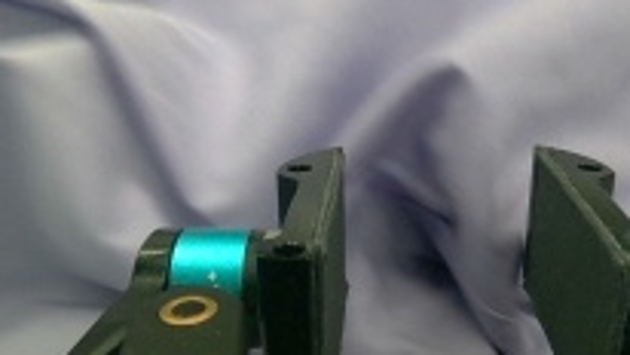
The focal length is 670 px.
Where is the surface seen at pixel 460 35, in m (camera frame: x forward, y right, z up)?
(0.156, 0.035, 0.034)

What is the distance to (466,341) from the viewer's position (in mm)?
114

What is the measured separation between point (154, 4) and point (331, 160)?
0.090 metres

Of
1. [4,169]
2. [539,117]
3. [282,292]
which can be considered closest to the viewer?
[282,292]

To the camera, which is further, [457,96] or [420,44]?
[420,44]

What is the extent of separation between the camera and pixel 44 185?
0.384 ft

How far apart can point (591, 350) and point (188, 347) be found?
4.9 cm

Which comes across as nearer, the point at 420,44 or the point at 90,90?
the point at 90,90

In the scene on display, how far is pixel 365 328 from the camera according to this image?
114 millimetres

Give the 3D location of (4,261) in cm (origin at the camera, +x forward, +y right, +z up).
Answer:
(12.0, -5.3, -1.5)

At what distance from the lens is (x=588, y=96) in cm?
14.7

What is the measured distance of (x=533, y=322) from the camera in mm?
113

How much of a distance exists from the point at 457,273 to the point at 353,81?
4.8 centimetres

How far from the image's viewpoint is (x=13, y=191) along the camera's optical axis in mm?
117

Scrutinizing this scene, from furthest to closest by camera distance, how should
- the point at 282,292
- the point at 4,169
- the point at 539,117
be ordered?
1. the point at 539,117
2. the point at 4,169
3. the point at 282,292

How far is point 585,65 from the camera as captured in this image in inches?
5.86

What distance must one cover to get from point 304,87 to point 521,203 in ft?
0.164

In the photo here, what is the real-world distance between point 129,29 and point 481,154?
0.241 ft

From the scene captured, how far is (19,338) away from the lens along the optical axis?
0.389 ft

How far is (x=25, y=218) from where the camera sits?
11.8 centimetres

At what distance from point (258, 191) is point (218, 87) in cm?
2.6

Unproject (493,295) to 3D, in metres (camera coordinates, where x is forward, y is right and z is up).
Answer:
(0.116, 0.032, -0.021)

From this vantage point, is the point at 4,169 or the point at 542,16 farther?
the point at 542,16
